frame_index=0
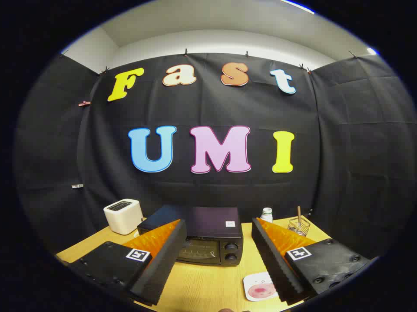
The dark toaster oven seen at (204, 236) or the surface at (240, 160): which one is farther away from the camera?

surface at (240, 160)

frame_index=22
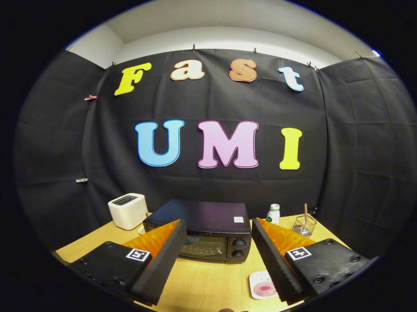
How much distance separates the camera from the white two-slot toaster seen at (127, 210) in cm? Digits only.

52.8

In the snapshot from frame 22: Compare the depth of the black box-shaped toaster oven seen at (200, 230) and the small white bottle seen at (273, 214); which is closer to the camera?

black box-shaped toaster oven

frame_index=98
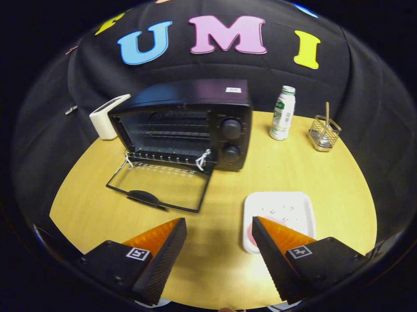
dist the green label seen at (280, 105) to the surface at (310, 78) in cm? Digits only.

46.8

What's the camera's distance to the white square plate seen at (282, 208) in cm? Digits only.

25.8

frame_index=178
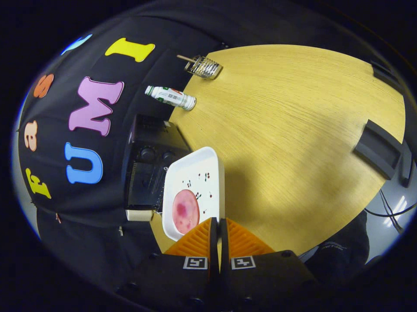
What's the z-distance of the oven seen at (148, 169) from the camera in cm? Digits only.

40.3

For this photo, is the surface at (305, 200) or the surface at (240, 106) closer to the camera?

surface at (305, 200)

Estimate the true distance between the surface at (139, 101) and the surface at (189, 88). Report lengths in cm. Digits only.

31.5

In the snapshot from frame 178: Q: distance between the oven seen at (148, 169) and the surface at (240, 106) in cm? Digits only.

33.0

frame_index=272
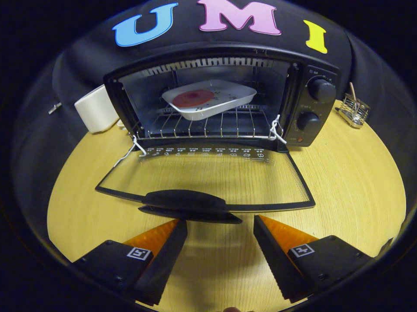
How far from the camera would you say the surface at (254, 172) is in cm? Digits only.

21.9

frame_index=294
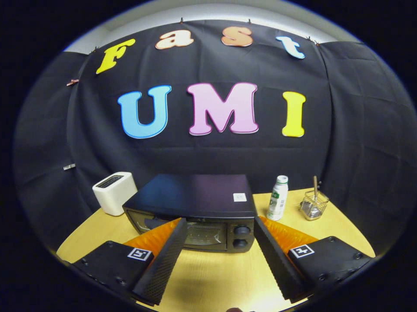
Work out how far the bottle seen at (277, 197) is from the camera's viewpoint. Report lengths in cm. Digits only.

41.5

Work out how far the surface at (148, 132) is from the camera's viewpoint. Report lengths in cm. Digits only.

73.2

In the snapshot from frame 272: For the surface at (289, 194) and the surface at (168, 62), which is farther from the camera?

surface at (289, 194)

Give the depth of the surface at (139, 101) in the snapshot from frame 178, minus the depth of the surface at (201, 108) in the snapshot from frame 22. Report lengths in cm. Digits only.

-13.7

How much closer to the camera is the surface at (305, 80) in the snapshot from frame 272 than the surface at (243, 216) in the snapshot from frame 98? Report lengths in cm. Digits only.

13.9

